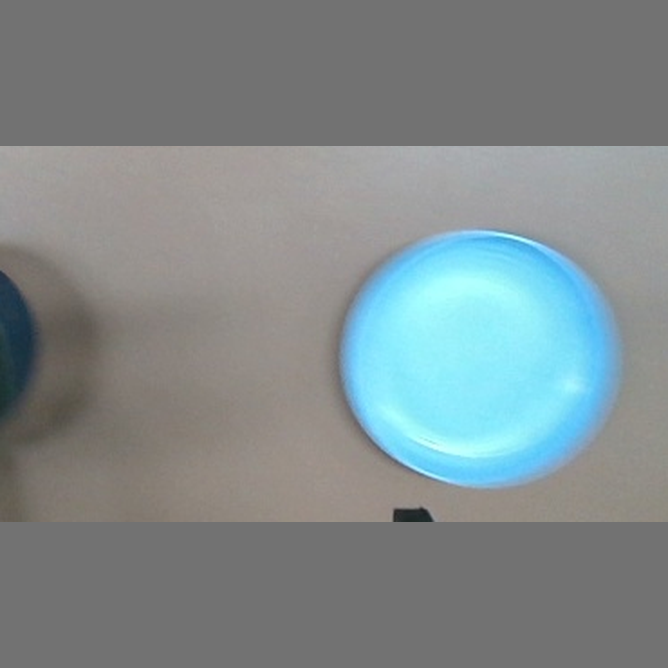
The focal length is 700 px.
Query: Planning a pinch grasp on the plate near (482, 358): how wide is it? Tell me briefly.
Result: Around 21.8 cm across.
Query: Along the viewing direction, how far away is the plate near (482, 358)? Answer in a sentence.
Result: The plate near (482, 358) sits about 54.7 cm away.
